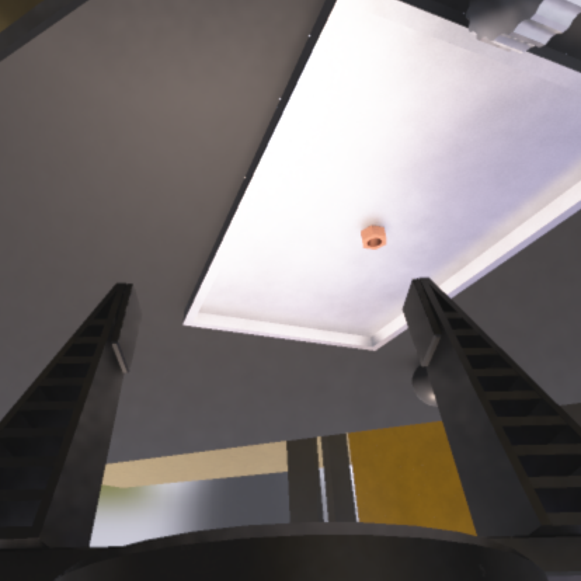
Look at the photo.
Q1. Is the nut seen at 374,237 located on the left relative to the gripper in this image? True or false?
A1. false

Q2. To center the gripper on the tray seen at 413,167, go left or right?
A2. right

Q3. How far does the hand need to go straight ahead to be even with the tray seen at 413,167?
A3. 8.5 centimetres

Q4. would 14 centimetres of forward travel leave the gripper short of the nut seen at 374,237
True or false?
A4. false

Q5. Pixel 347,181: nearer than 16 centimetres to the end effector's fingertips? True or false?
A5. true

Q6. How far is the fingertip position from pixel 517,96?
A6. 12.8 centimetres

